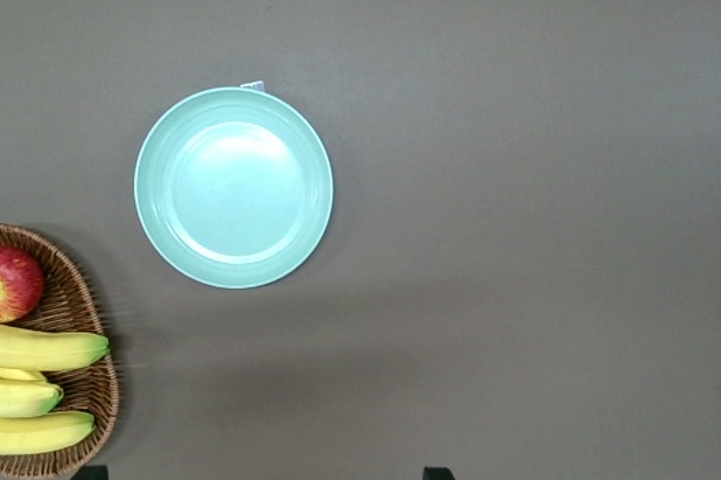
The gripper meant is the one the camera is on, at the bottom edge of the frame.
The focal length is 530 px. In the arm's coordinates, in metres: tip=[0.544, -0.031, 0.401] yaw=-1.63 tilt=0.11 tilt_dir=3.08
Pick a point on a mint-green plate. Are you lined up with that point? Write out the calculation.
Mint-green plate: at (234, 179)
Spot straight below the gripper: (290, 265)
Gap right in the picture: about -0.055 m
Gap up in the picture: about 0.087 m
Picture right, in the arm's axes = (cos(yaw), sin(yaw)) = (cos(-1.63), sin(-1.63)) = (-0.059, -0.998)
Picture up, in the arm's axes = (-sin(yaw), cos(yaw)) = (0.998, -0.059)
Move = gap right * picture right + gap up * picture up = -0.055 * (-0.059, -0.998) + 0.087 * (0.998, -0.059) = (0.090, 0.050) m
New position = tip + move = (0.544, -0.031) + (0.090, 0.050) = (0.634, 0.019) m
Length of the move = sqrt(0.090^2 + 0.050^2) = 0.103 m
Lined up (within 0.02 m)? 0.103 >= 0.02, so no
